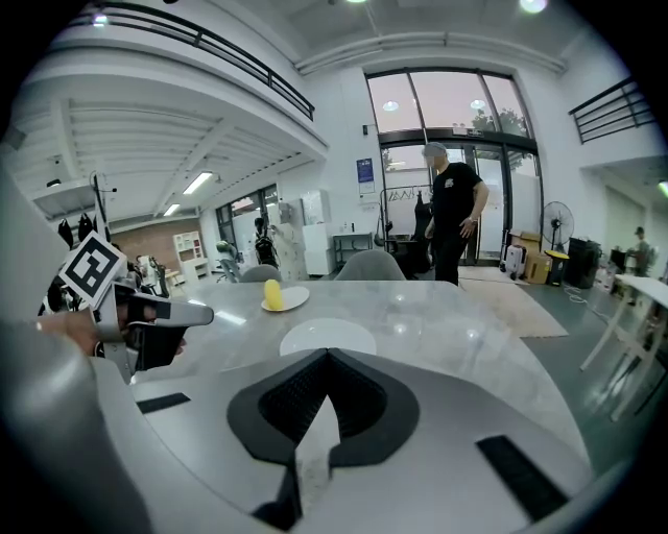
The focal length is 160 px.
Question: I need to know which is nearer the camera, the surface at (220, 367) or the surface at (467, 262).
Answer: surface at (220, 367)

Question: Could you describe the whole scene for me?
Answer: A gripper points across a pale, shiny table holding plates and a yellow object, with another device bearing a black-and-white square marker on the left. Behind the table, a person in dark clothes stands near tall windows and glass doors. The room has white walls, an upper level with dark railings, and a fan and boxes on the right.

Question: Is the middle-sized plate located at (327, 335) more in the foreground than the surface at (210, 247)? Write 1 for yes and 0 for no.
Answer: 1

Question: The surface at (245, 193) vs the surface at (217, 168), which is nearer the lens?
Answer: surface at (217, 168)

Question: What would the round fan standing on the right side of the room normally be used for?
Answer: It is normally used to blow air around and keep people cool.

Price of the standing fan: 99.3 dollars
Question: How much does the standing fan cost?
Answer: 99.3 dollars

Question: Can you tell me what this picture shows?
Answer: It shows a gripper's view across a pale table with plates on it, in a large bright room where a person in a black T-shirt is standing.

